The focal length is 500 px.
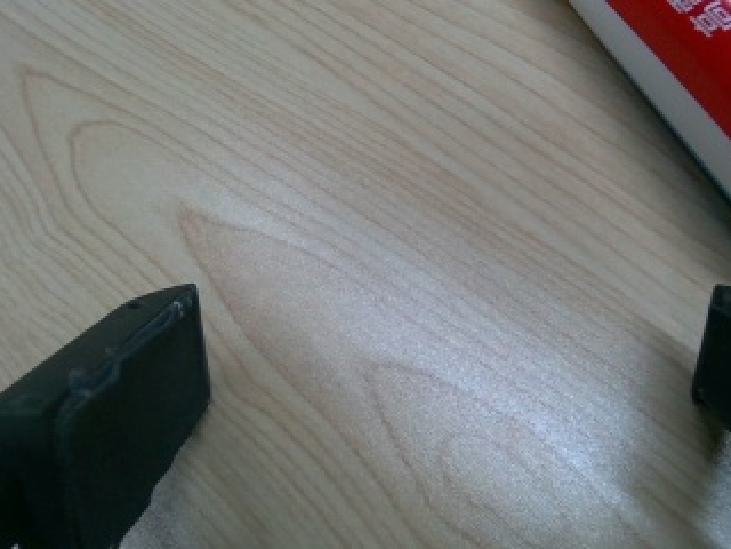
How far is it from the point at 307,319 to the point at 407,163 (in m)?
0.045

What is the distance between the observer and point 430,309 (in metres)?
0.104

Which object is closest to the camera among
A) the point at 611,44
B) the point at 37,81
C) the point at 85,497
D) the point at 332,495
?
the point at 85,497

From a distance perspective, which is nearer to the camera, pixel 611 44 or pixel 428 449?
pixel 428 449

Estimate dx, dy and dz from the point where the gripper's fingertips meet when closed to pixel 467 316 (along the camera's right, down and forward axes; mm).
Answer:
(3, 2, -9)

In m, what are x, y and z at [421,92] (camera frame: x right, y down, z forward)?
(0.015, -0.048, 0.131)

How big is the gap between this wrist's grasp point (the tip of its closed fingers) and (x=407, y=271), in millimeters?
12

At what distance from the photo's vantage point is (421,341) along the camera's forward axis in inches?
3.96

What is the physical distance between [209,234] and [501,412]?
7.4cm

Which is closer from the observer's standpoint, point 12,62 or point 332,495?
point 332,495

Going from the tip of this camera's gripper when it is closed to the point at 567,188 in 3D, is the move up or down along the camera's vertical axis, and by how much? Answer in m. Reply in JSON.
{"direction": "up", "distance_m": 0.027}

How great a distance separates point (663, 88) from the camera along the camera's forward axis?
4.19 inches

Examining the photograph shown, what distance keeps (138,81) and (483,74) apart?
0.308ft

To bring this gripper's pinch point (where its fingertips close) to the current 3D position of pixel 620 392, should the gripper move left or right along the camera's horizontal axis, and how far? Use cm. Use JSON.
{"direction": "right", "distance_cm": 3.1}

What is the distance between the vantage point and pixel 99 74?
14.2 centimetres

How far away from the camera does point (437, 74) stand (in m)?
0.133

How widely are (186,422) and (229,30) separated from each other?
0.378 feet

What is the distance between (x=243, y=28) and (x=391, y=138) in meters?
0.060

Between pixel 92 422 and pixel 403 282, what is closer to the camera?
pixel 92 422

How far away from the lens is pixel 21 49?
0.487ft

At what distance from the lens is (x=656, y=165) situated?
11.5 cm

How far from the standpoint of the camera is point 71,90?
140 millimetres

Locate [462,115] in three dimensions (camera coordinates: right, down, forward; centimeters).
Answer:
(2.5, -4.1, 12.6)

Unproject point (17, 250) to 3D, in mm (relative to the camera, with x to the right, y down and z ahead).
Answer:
(-78, -5, 118)

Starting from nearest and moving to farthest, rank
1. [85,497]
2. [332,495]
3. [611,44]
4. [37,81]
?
[85,497] → [332,495] → [611,44] → [37,81]

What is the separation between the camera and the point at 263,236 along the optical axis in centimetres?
11.5
